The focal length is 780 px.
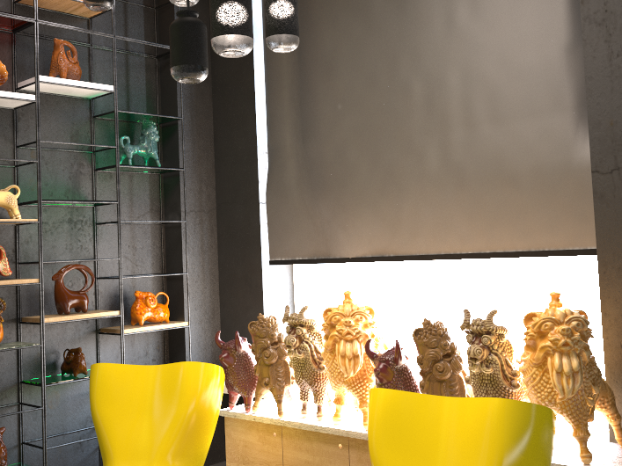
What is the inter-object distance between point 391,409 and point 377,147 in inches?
79.0

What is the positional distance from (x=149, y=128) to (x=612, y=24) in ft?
9.63

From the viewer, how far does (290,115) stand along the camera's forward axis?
4857 millimetres

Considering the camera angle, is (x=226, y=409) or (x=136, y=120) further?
(x=136, y=120)

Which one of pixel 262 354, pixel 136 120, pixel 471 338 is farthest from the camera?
pixel 136 120

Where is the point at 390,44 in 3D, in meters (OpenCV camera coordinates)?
(0.44, -1.06, 4.30)

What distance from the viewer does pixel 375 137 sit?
14.4ft

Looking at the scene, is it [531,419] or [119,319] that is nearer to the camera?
[531,419]

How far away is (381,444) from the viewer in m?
2.67

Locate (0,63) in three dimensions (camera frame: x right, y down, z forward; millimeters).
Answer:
(-1724, -942, 4342)

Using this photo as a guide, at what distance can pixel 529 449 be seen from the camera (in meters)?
2.41

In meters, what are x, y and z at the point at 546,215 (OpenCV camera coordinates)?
(1.12, -0.08, 3.67)

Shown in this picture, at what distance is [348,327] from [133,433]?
1.11 metres

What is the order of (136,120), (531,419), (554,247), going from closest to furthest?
(531,419)
(554,247)
(136,120)

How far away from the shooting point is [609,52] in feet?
10.6

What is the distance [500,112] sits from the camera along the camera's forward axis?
12.6 ft

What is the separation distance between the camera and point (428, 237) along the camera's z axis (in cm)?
414

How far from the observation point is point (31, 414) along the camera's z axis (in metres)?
4.55

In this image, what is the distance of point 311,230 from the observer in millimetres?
4742

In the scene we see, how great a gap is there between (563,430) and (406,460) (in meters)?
1.14

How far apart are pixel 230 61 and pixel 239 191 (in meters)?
0.88

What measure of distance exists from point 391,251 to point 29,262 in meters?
2.03

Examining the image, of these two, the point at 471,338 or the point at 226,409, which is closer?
the point at 471,338
